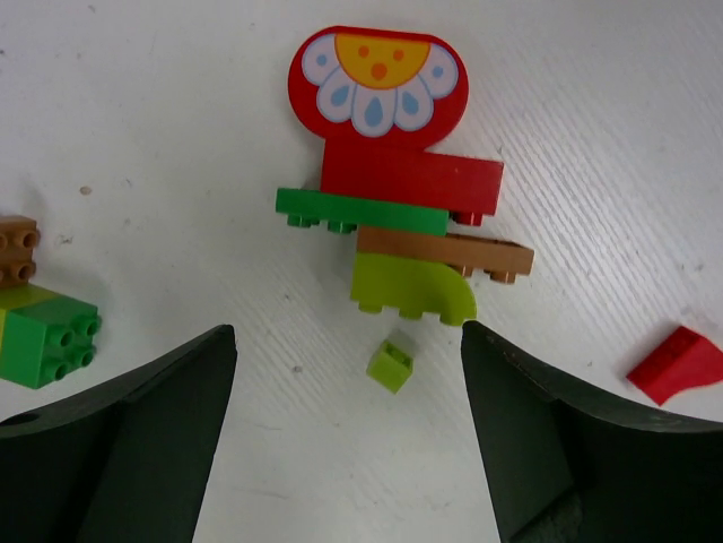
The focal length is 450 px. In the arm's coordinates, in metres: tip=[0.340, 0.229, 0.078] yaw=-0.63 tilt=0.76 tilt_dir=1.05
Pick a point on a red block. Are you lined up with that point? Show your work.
Red block: at (460, 186)
Spot straight below the gripper: (356, 316)
Error right in the picture: about 0.039 m
Error up in the picture: about 0.048 m
Picture right, in the arm's axes = (cos(yaw), sin(yaw)) = (cos(-0.63), sin(-0.63)) = (0.808, -0.589)
Picture up, in the arm's axes = (-sin(yaw), cos(yaw)) = (0.589, 0.808)
Move = error right * picture right + error up * picture up = 0.039 * (0.808, -0.589) + 0.048 * (0.589, 0.808) = (0.060, 0.016) m
Target = tip + move = (0.340, 0.229) + (0.060, 0.016) = (0.400, 0.245) m
Length of the move = sqrt(0.060^2 + 0.016^2) = 0.062 m
Lined up (within 0.02 m)? 0.062 >= 0.02, so no
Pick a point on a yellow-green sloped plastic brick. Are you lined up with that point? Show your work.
Yellow-green sloped plastic brick: at (418, 287)
Spot straight below the gripper: (356, 316)
Error right in the picture: about 0.025 m
Error up in the picture: about 0.012 m
Picture right, in the arm's axes = (cos(yaw), sin(yaw)) = (cos(-0.63), sin(-0.63)) = (0.808, -0.589)
Picture up, in the arm's axes = (-sin(yaw), cos(yaw)) = (0.589, 0.808)
Move = error right * picture right + error up * picture up = 0.025 * (0.808, -0.589) + 0.012 * (0.589, 0.808) = (0.027, -0.005) m
Target = tip + move = (0.340, 0.229) + (0.027, -0.005) = (0.367, 0.224) m
Length of the move = sqrt(0.027^2 + (-0.005)^2) = 0.027 m
Lined up (within 0.02 m)? 0.027 >= 0.02, so no
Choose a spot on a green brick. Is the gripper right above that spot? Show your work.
Green brick: at (49, 334)
Spot straight below the gripper: (356, 316)
Error right in the picture: about -0.133 m
Error up in the picture: about -0.011 m
Picture right, in the arm's axes = (cos(yaw), sin(yaw)) = (cos(-0.63), sin(-0.63)) = (0.808, -0.589)
Picture up, in the arm's axes = (-sin(yaw), cos(yaw)) = (0.589, 0.808)
Move = error right * picture right + error up * picture up = -0.133 * (0.808, -0.589) + (-0.011) * (0.589, 0.808) = (-0.114, 0.069) m
Target = tip + move = (0.340, 0.229) + (-0.114, 0.069) = (0.226, 0.298) m
Length of the move = sqrt((-0.114)^2 + 0.069^2) = 0.133 m
Lined up (within 0.02 m)? 0.133 >= 0.02, so no
